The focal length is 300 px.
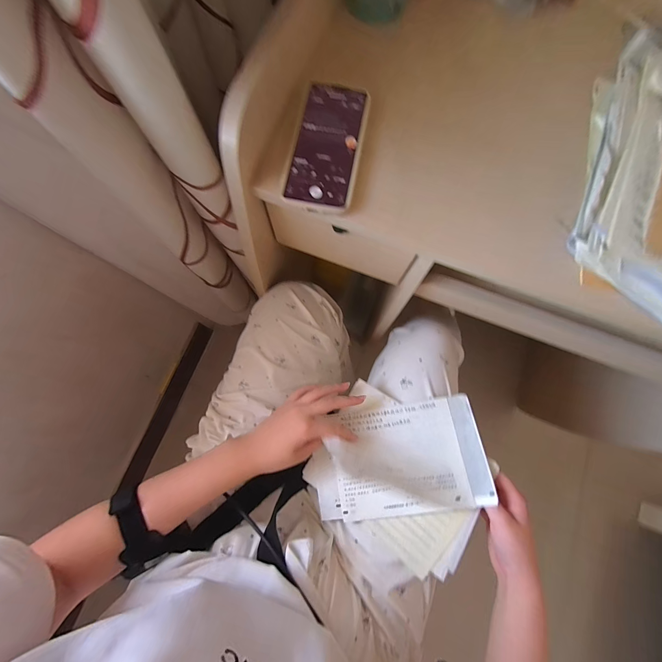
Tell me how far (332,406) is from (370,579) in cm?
20.7

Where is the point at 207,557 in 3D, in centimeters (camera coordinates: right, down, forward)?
(-13.0, 24.0, 32.2)

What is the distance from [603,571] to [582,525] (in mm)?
119

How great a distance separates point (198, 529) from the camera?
36.6cm

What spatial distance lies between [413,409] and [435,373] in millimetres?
61

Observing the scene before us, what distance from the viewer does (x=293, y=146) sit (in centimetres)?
33.5

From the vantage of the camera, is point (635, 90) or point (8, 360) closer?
point (635, 90)

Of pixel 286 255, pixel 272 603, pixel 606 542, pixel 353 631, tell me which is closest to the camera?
pixel 272 603

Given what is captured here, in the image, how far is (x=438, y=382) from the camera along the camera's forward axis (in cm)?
42.6

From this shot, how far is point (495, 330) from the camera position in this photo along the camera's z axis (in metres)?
1.233

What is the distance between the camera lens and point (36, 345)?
1.681 feet

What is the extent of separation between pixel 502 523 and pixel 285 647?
257 mm

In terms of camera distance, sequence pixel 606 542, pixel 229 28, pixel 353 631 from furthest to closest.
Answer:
pixel 606 542, pixel 229 28, pixel 353 631

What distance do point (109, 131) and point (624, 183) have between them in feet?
1.727

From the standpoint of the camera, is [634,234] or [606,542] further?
[606,542]

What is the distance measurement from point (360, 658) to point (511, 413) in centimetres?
111.1

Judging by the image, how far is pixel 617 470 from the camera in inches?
37.89

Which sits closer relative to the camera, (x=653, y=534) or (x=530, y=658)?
(x=530, y=658)

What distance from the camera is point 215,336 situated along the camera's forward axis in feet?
3.373

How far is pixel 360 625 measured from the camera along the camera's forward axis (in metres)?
0.334

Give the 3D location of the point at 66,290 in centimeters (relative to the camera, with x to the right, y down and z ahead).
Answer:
(-46.6, -7.1, 53.7)

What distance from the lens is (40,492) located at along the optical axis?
0.567 metres

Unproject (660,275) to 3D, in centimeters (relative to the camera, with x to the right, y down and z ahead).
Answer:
(32.4, -5.5, 30.0)
